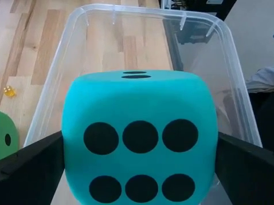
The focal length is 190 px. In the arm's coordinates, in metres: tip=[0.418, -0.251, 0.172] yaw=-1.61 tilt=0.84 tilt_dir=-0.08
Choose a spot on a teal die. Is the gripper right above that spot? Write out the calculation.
Teal die: pixel (140, 142)
Going straight down, the gripper lands at: (138, 135)
Gap right in the picture ~ -0.003 m
Gap up in the picture ~ -0.010 m
Picture right, in the arm's axes = (cos(yaw), sin(yaw)) = (cos(-1.61), sin(-1.61)) = (-0.039, -0.999)
Picture up, in the arm's axes = (-sin(yaw), cos(yaw)) = (0.999, -0.039)
Move = gap right * picture right + gap up * picture up = -0.003 * (-0.039, -0.999) + (-0.010) * (0.999, -0.039) = (-0.010, 0.003) m
Target = tip + move = (0.418, -0.251) + (-0.010, 0.003) = (0.408, -0.248) m
Distance to move = sqrt((-0.010)**2 + 0.003**2) = 0.010 m
Lined up (within 0.02 m)? 0.010 < 0.02, so yes
